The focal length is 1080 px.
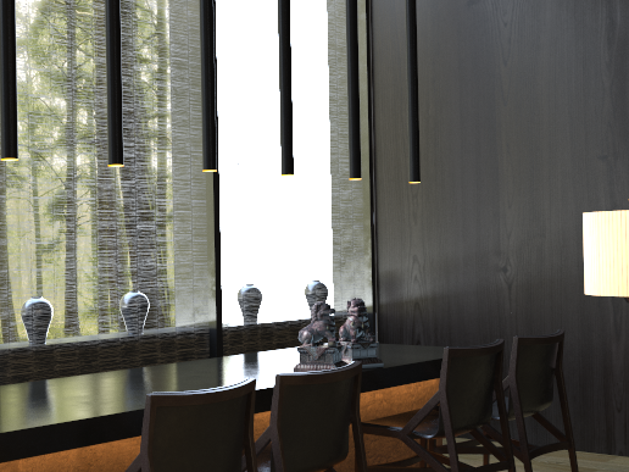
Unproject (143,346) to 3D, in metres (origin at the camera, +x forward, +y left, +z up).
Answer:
(5.84, 0.93, -0.60)

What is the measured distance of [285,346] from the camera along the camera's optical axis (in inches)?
266

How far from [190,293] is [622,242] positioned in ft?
13.1

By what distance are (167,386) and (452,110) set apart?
3324 mm

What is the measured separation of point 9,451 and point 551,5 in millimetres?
4480

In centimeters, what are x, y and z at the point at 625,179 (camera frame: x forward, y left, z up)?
(623, -179, 32)

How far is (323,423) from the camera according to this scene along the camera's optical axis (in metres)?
3.84

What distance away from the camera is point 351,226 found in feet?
24.4

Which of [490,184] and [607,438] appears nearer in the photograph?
[607,438]

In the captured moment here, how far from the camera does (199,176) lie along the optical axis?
6267 millimetres

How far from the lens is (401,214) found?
7.23m

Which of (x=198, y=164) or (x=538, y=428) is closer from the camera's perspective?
(x=198, y=164)

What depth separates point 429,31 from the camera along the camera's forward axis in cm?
708

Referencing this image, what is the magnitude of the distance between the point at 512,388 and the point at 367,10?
3386 millimetres

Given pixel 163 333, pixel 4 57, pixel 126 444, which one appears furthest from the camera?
pixel 163 333

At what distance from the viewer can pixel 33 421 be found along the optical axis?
3.51 m

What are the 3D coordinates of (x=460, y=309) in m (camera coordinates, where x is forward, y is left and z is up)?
(6.94, -0.94, -0.47)

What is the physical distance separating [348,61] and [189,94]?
1214 mm

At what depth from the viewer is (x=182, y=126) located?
250 inches

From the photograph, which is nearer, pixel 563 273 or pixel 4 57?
pixel 4 57

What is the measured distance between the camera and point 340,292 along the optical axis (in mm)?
7515

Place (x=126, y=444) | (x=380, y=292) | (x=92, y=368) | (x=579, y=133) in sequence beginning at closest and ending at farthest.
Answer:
(x=126, y=444), (x=92, y=368), (x=579, y=133), (x=380, y=292)

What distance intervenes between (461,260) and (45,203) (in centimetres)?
279
